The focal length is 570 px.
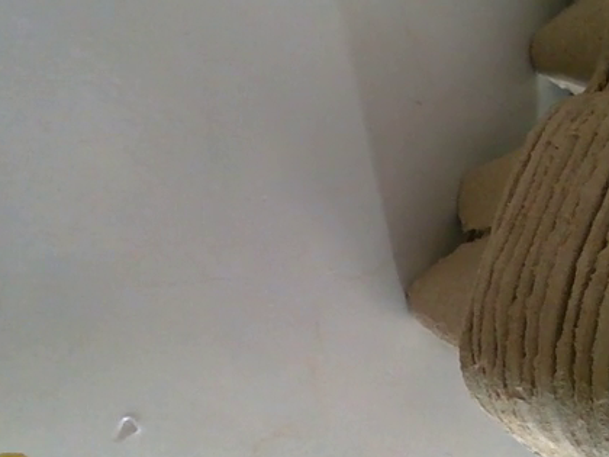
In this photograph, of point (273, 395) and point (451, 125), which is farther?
point (451, 125)

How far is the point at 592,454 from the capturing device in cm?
12.6

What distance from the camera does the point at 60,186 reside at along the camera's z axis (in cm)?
12.8

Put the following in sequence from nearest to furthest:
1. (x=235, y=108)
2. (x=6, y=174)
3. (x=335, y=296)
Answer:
(x=6, y=174), (x=235, y=108), (x=335, y=296)

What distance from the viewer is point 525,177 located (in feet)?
0.490

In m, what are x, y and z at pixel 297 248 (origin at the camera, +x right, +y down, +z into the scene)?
(-0.002, 0.006, 0.165)

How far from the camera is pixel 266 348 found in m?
0.161

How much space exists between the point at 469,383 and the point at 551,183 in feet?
0.185

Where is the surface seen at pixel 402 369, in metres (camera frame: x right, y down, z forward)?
(0.034, 0.049, 0.193)

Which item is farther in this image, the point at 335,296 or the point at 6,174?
the point at 335,296

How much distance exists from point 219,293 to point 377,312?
5.8cm

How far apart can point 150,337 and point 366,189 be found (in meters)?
0.079

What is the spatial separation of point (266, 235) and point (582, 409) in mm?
89

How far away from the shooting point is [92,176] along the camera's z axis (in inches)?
5.18

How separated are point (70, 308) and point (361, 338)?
3.55 inches

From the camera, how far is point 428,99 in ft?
0.626

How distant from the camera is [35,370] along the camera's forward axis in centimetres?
12.7

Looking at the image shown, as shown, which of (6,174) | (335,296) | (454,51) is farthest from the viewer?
(454,51)

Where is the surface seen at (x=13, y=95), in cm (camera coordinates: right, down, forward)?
(-6.1, -2.8, 12.2)

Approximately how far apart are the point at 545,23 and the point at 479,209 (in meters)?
0.087

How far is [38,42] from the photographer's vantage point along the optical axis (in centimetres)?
12.4

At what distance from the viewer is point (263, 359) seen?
6.33 inches

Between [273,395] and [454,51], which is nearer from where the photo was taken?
[273,395]
